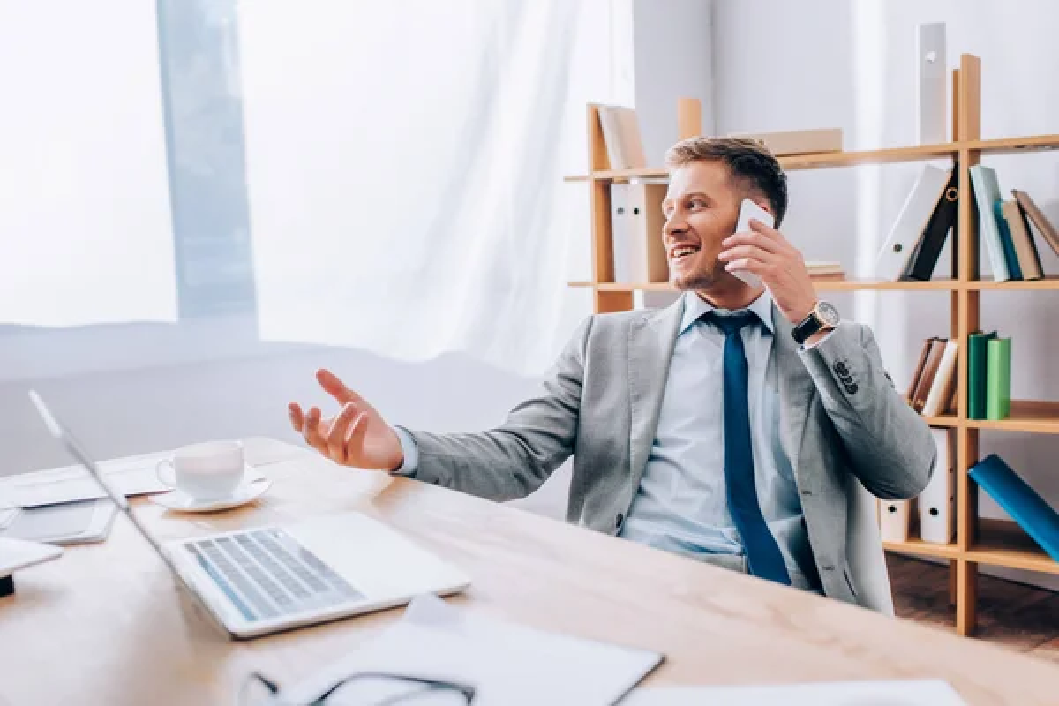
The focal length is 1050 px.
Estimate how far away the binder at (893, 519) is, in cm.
282.9
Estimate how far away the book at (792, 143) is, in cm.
278.9
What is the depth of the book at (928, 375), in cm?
277.9
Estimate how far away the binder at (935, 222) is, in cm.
269.7
